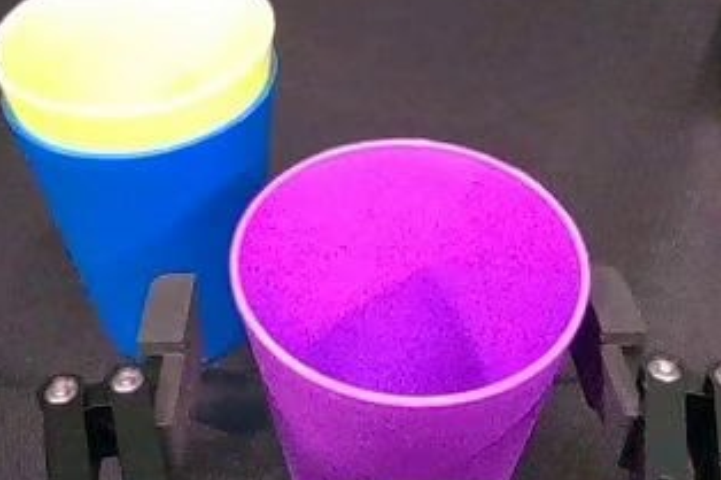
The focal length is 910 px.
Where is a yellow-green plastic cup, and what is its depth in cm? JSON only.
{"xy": [127, 58], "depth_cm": 22.1}
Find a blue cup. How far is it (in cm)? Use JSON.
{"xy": [138, 214], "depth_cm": 19.8}
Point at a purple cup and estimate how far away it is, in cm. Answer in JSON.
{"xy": [414, 276], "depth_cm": 20.4}
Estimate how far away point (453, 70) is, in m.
0.35
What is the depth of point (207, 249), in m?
0.21
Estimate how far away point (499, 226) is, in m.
0.18
